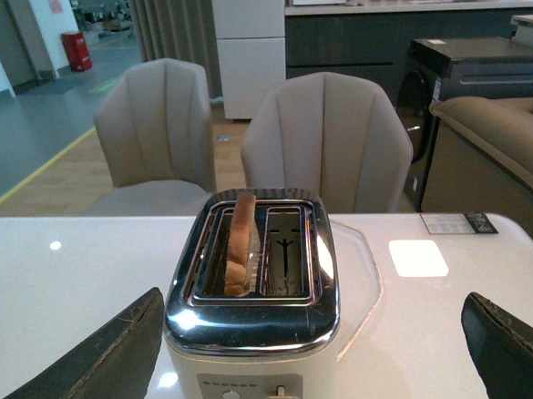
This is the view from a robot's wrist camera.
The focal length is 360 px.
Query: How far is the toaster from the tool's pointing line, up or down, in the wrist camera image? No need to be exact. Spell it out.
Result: Down fifteen centimetres.
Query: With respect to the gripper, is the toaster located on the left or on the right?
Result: Left.
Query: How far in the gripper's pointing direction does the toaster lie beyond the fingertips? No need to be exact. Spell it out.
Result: Eleven centimetres.
